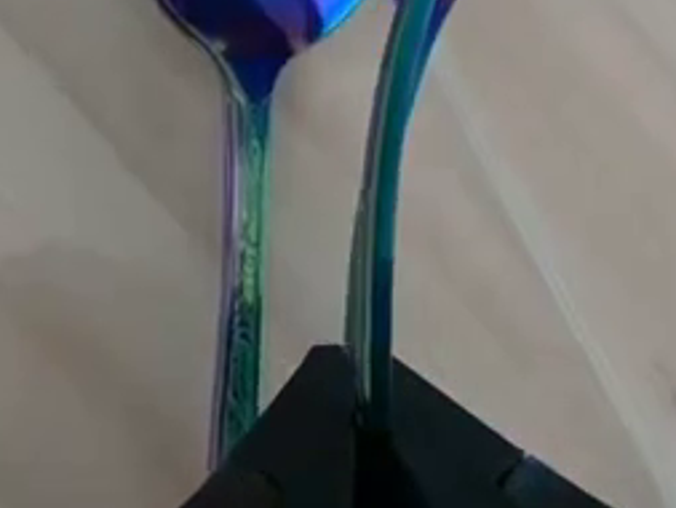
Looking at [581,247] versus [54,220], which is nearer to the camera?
[54,220]

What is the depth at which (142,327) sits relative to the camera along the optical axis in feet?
0.485

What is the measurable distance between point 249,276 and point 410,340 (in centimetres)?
3.4

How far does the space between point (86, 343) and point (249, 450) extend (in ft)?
0.254

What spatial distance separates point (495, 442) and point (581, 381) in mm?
99

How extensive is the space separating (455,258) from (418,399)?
0.080 meters

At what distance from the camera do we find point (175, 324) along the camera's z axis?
14.9 centimetres

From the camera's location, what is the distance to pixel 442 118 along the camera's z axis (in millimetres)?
169

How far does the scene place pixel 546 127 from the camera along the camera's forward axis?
0.176m

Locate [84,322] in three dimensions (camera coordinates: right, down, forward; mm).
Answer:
(-43, 12, 145)

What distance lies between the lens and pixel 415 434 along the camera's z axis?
82 millimetres

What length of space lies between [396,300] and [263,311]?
26 millimetres

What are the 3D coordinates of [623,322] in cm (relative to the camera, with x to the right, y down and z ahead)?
(5.7, 1.4, 17.7)

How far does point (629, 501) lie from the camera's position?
0.174 meters

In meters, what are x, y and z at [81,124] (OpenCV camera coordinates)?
(-0.045, -0.022, 0.147)

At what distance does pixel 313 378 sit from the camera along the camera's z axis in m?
0.095

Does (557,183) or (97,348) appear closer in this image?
(97,348)

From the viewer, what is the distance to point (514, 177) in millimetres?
173

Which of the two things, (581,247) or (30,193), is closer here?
(30,193)

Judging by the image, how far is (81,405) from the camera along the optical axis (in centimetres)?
14.4
